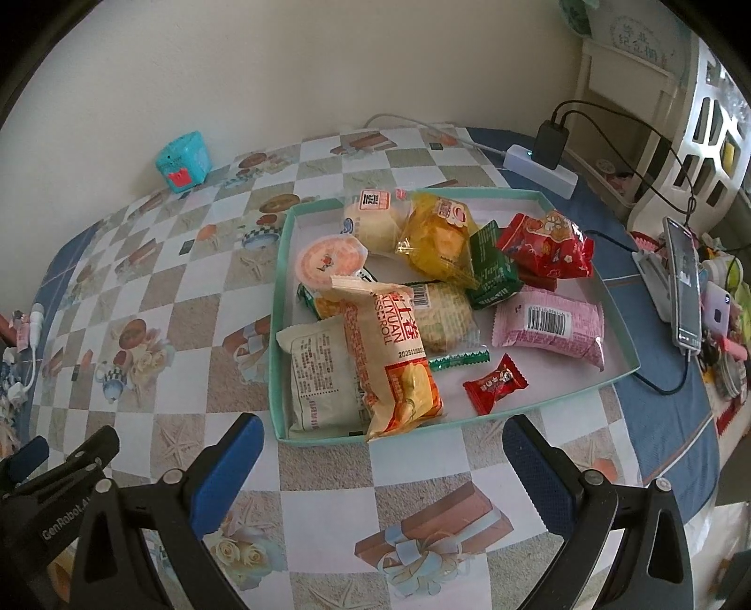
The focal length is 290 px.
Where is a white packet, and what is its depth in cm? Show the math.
Position in the image: (319, 376)
Opposite edges: (312, 323), (330, 428)
Size in pixels = √((330 - 312)² + (428 - 323)²) = 107 px
Real size ≈ 7.3 cm
Depth = focal length × real size / size in pixels = 290 × 7.3 / 107 = 19.8 cm
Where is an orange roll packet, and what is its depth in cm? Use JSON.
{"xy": [390, 357], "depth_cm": 15.2}
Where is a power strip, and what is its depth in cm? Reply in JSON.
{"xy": [540, 171], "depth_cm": 32.2}
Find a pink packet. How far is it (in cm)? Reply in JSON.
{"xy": [547, 329], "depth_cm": 18.5}
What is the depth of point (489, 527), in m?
0.149
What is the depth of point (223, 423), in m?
0.195
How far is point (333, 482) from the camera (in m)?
0.174
